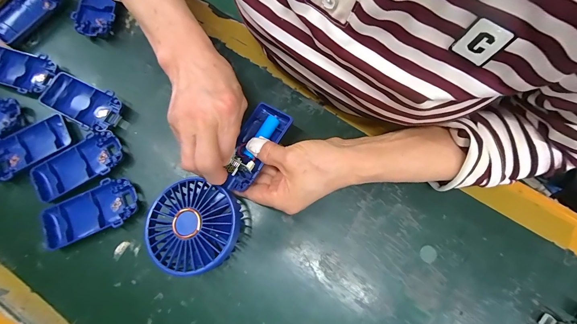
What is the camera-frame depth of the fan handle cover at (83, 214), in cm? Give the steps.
Opposite edges: (43, 228), (137, 194)
True size parallel to the image plane ≈ 10.6 cm
Size in pixels = √((137 - 43)² + (228 - 194)²) = 100 px
Focal length ≈ 280 px
Depth = focal length · true size / size in pixels = 280 · 10.6 / 100 = 29.7 cm
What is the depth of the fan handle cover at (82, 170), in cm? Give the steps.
Opposite edges: (33, 185), (120, 142)
True size parallel to the image plane ≈ 10.6 cm
Size in pixels = √((120 - 33)² + (185 - 142)²) = 97 px
Depth = focal length · true size / size in pixels = 280 · 10.6 / 97 = 30.6 cm
